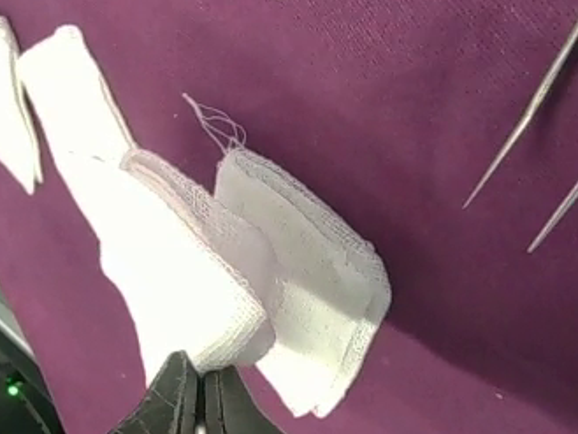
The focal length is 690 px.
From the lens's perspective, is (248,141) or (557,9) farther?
(248,141)

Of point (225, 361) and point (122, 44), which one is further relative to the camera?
point (122, 44)

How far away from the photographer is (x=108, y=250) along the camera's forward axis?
13.4 cm

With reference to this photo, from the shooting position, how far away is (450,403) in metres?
0.150

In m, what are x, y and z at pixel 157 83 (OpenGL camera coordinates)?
(-0.031, 0.031, -0.165)

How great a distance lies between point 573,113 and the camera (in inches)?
3.97

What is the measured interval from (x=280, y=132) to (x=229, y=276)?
0.037 meters

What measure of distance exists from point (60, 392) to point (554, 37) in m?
0.332

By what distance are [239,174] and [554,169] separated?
7.0cm

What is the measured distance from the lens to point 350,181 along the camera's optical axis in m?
0.138

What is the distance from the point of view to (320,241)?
0.149 metres

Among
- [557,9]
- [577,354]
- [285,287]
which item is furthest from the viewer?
[285,287]

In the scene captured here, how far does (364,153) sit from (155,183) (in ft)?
0.127

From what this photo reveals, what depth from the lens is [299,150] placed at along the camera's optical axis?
14.3cm

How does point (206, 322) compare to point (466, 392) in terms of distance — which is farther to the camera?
point (466, 392)

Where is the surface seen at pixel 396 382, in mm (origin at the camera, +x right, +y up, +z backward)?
(24, -38, -159)

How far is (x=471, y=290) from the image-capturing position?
0.425ft

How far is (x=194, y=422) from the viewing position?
0.105 metres

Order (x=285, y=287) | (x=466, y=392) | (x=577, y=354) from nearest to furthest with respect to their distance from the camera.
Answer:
(x=577, y=354)
(x=466, y=392)
(x=285, y=287)

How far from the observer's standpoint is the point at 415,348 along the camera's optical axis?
0.148m

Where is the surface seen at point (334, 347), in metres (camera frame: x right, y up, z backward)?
(0.011, -0.031, -0.165)

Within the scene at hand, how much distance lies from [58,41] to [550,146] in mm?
130

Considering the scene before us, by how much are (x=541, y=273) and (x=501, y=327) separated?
1.6cm
